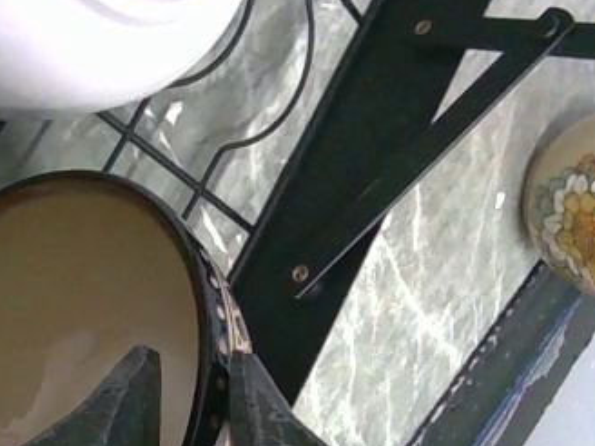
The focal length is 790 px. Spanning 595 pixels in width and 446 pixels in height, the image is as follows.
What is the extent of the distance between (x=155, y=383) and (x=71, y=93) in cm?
7.9

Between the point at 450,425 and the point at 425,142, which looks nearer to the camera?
the point at 425,142

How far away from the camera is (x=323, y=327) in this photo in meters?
0.261

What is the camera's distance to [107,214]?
0.614ft

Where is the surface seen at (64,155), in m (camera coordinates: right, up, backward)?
(-0.074, 0.021, -0.243)

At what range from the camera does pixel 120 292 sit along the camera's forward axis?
0.181 metres

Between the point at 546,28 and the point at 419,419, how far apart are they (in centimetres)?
26.5

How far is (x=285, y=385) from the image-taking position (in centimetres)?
25.8

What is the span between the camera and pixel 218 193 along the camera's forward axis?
29.5 cm

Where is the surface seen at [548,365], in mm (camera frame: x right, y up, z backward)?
(170, -98, -545)

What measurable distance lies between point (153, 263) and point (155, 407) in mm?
74

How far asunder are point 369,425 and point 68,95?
0.935 ft

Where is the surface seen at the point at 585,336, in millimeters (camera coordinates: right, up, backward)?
(208, -84, -585)

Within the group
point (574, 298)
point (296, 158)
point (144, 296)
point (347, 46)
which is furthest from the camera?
point (574, 298)

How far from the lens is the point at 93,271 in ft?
0.613

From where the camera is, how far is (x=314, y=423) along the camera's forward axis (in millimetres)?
371

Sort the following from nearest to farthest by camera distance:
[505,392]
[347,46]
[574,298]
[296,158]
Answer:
[296,158] → [347,46] → [505,392] → [574,298]

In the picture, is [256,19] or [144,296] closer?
[144,296]

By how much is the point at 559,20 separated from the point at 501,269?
25.6 cm

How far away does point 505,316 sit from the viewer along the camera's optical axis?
1.622ft

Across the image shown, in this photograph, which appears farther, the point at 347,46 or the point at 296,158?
the point at 347,46

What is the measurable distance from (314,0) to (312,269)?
0.383 feet

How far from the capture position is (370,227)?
25.6cm
